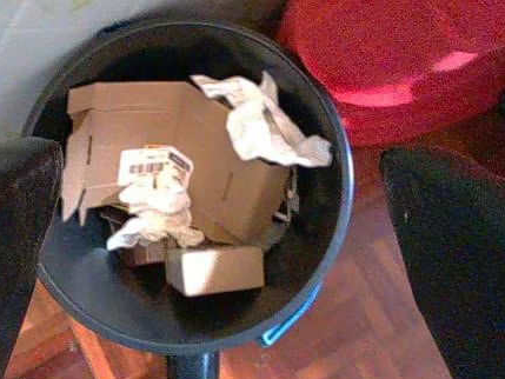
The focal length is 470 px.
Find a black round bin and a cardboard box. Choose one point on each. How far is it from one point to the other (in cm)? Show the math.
Black round bin: at (127, 319), depth ~ 42.2 cm
Cardboard box: at (211, 270), depth ~ 46.2 cm
Offset across the image ~ 8.2 cm
Depth offset = 46.2 - 42.2 = 4.0 cm
Distance = sqrt(offset across the image**2 + depth offset**2) = sqrt(8.2**2 + 4.0**2) = 9.1 cm
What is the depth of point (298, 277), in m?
0.42
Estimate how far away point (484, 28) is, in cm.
24.2
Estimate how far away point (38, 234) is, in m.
0.09
